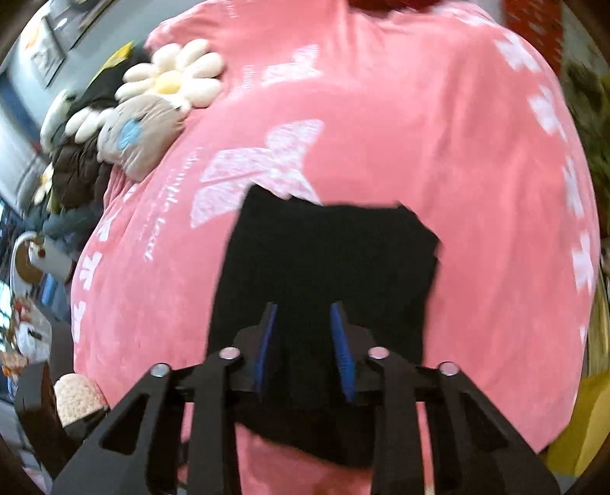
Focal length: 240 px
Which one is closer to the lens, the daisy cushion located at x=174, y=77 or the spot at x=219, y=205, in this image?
the spot at x=219, y=205
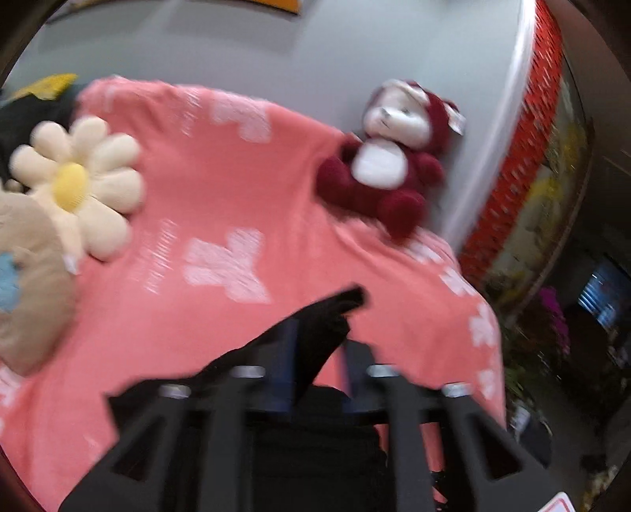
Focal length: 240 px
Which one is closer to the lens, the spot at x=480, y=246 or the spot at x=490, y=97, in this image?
the spot at x=490, y=97
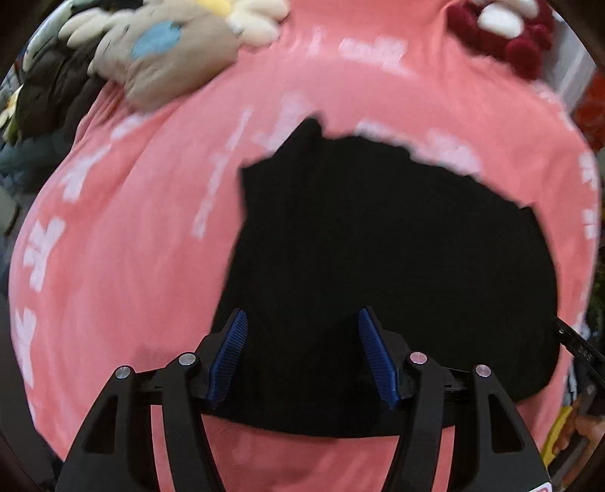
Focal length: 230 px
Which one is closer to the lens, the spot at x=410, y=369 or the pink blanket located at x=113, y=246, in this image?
the spot at x=410, y=369
